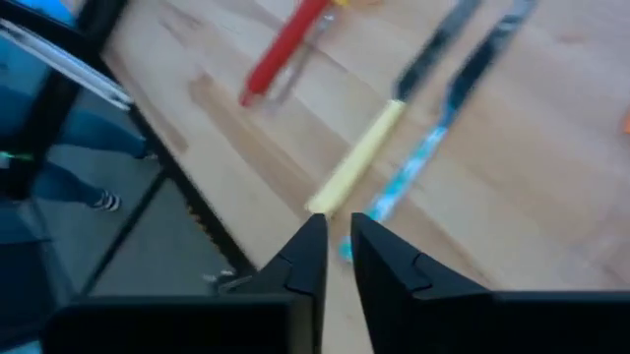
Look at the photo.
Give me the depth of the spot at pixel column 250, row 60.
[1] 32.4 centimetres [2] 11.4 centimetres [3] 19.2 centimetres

1

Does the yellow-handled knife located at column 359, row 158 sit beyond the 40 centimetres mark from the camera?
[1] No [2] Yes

1

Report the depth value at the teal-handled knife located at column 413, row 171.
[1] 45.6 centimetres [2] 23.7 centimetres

2

